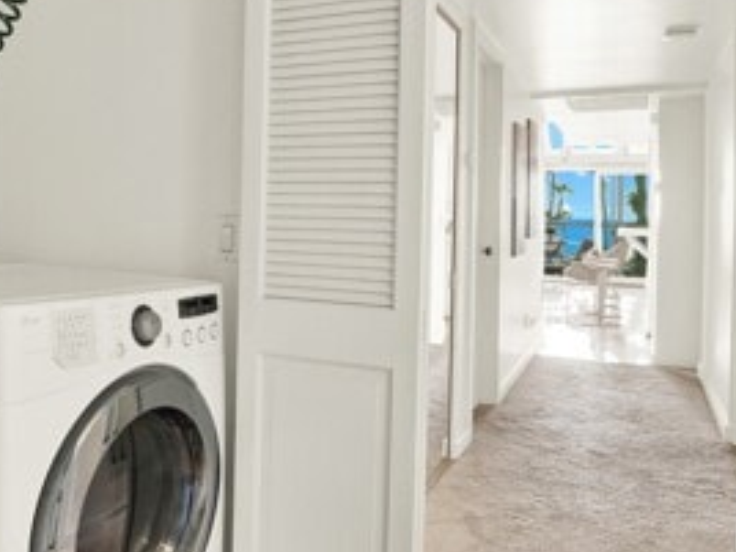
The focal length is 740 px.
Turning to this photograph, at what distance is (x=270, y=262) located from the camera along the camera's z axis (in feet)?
5.42

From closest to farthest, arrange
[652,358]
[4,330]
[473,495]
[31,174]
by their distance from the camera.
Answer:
[4,330]
[31,174]
[473,495]
[652,358]

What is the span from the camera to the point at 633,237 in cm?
1029

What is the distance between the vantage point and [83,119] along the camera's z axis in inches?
71.8

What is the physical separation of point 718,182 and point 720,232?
1.32ft

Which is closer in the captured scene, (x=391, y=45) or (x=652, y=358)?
(x=391, y=45)

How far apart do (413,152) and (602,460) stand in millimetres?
2651

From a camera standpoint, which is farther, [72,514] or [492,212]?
[492,212]

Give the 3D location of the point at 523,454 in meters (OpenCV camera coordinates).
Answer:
(0.67, 0.81, 3.78)

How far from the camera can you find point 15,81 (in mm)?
1874

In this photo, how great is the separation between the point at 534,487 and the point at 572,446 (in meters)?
0.68

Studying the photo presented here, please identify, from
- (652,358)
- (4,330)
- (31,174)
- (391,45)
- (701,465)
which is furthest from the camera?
(652,358)

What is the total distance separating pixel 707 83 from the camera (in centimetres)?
572

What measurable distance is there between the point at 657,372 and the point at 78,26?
5005mm

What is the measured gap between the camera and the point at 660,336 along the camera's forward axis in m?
6.17

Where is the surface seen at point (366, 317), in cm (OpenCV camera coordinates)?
(-2, 8, 160)

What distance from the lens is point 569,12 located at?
370 centimetres

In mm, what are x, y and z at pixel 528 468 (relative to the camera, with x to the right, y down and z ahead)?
(659, 826, 3595)

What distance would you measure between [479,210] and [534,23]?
41.4 inches

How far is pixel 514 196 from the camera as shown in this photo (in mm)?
5065

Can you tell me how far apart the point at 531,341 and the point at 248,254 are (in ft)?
15.4

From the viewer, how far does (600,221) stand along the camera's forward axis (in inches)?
476

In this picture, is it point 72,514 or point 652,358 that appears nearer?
point 72,514
